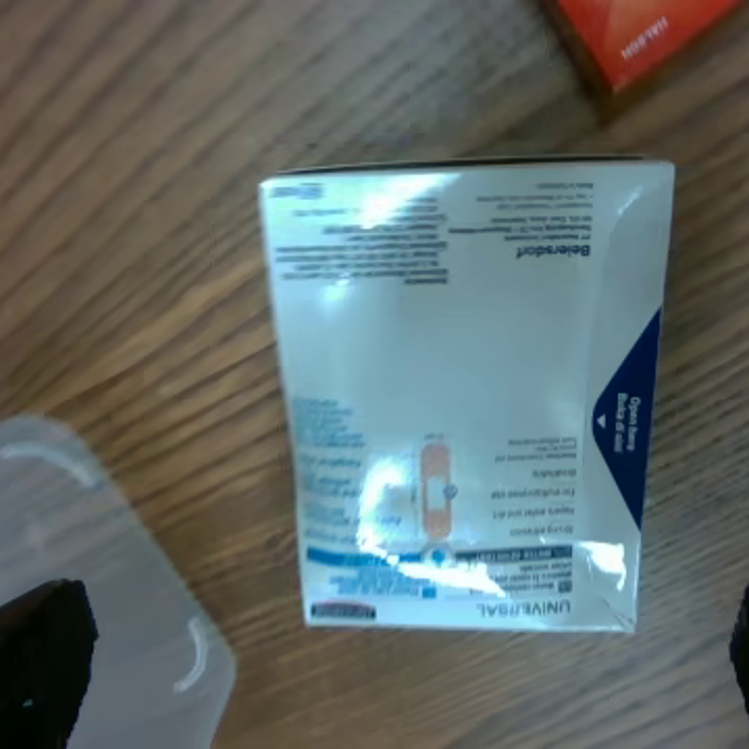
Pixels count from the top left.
Q1. Considering the gripper fingers open to 10 cm, is the box seen at x=467, y=271 too wide to fit between them? Yes or no?
A1. no

Q2. The box seen at x=467, y=271 is the destination. Which way should the red packet be pushed: left or right?
A2. left

Q3. Judging by the image, which way, down or up, should the box seen at x=467, y=271 go to reach the red packet?
A3. up

